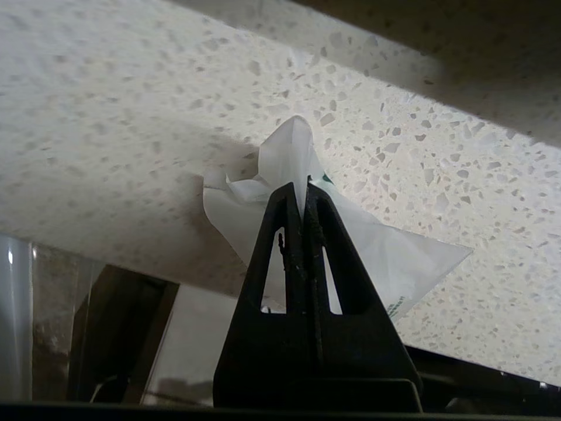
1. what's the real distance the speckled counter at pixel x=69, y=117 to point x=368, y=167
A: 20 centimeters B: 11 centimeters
B
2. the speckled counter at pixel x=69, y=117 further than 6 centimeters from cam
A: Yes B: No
A
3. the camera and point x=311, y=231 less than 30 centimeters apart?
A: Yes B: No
A
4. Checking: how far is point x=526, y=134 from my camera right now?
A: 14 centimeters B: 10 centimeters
A
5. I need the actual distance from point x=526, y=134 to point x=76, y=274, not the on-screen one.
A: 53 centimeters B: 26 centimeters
A
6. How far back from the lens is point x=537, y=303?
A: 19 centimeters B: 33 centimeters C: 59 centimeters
A
